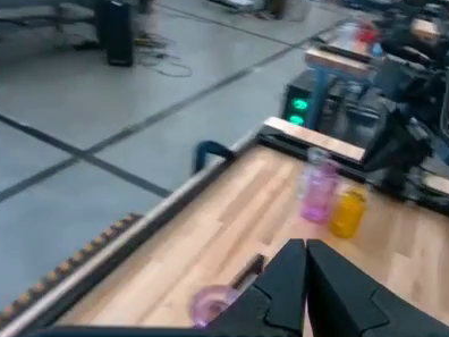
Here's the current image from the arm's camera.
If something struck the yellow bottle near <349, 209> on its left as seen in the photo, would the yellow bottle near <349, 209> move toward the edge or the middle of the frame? the edge
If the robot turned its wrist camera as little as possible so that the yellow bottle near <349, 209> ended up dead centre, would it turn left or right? right
